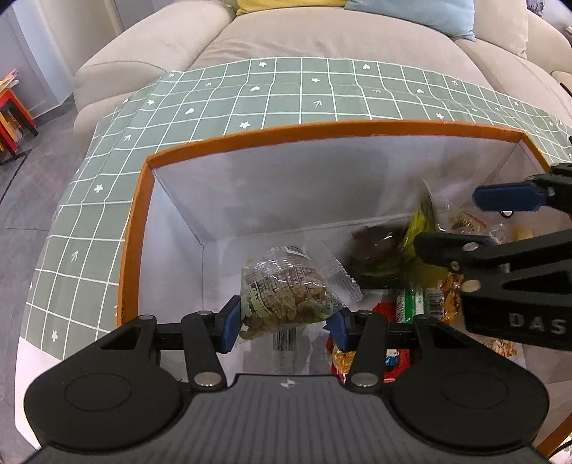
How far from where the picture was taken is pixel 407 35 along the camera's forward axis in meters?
0.48

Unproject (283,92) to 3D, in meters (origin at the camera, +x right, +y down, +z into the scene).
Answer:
(-0.006, -0.217, 0.355)

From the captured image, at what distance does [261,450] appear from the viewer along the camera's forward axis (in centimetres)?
3.8

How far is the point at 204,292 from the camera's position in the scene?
214mm

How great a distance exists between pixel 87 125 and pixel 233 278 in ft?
1.80

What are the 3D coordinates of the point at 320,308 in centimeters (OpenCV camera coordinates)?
(1.6, 3.4, 12.5)

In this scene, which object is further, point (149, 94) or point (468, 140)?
point (149, 94)

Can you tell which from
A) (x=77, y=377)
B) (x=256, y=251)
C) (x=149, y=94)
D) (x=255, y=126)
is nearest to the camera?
(x=77, y=377)

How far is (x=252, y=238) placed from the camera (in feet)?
0.76

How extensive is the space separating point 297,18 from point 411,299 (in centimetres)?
73.6

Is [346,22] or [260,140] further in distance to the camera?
[346,22]

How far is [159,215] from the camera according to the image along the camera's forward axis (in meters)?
0.15

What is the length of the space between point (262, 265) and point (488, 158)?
20.1cm

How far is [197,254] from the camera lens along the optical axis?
0.21 meters

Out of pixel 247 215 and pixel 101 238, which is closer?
pixel 247 215

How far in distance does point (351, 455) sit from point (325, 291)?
0.301 feet

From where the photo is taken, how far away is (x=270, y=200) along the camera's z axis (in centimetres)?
19.4

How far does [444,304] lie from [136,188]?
0.718 ft

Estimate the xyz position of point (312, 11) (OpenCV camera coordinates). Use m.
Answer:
(0.073, -0.663, 0.567)

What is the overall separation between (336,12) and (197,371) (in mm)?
864

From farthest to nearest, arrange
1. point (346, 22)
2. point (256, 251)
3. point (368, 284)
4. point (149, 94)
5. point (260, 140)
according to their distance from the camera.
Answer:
point (346, 22)
point (149, 94)
point (256, 251)
point (368, 284)
point (260, 140)

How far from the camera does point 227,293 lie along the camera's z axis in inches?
8.39

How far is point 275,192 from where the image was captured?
186 mm
